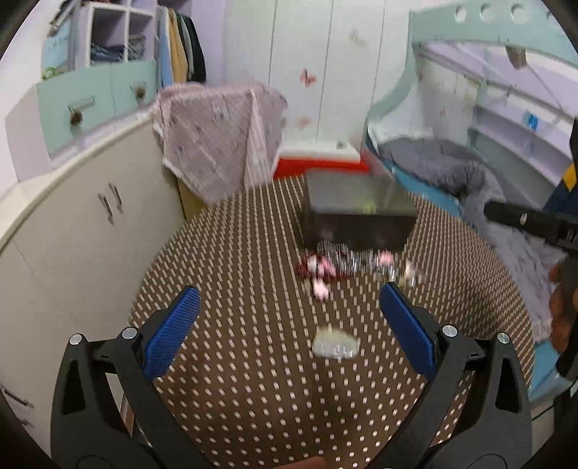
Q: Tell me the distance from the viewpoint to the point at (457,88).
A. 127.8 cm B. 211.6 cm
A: A
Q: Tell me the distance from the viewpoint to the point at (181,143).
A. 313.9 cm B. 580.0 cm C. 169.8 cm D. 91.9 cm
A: D
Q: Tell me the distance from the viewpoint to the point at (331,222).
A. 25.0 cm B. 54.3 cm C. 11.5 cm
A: A
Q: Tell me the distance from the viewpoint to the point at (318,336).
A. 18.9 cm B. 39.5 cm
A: A
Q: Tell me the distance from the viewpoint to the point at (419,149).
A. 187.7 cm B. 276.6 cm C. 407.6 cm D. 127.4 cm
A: D
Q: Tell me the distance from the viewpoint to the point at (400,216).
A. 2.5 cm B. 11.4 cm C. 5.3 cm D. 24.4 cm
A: D
